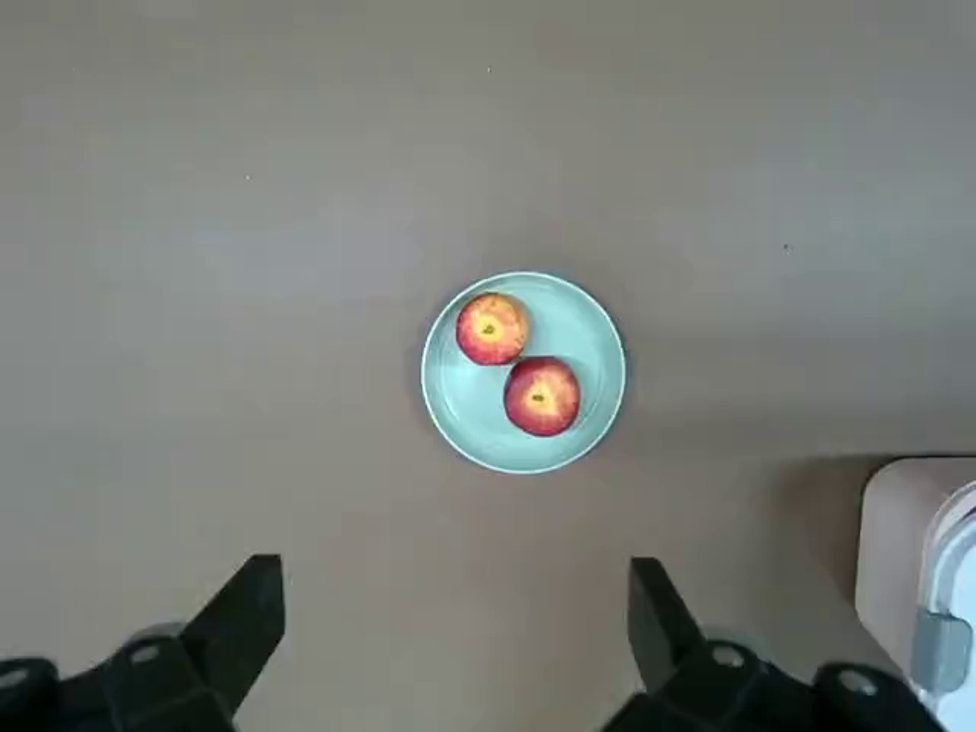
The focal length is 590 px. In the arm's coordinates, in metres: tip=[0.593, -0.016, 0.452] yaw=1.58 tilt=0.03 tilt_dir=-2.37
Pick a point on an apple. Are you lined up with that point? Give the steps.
Apple: pixel (540, 388)
Going straight down, the gripper lands at: (497, 377)
Error right in the image: about 0.040 m
Error up in the image: about -0.003 m
Image right, in the arm's axes = (cos(yaw), sin(yaw)) = (cos(1.58), sin(1.58)) = (-0.009, 1.000)
Image up, in the arm's axes = (-sin(yaw), cos(yaw)) = (-1.000, -0.009)
Move = error right * image right + error up * image up = 0.040 * (-0.009, 1.000) + (-0.003) * (-1.000, -0.009) = (0.003, 0.040) m
New position = tip + move = (0.593, -0.016) + (0.003, 0.040) = (0.596, 0.024) m
Length of the move = sqrt(0.003^2 + 0.040^2) = 0.040 m
Lined up (within 0.02 m)? 0.040 >= 0.02, so no
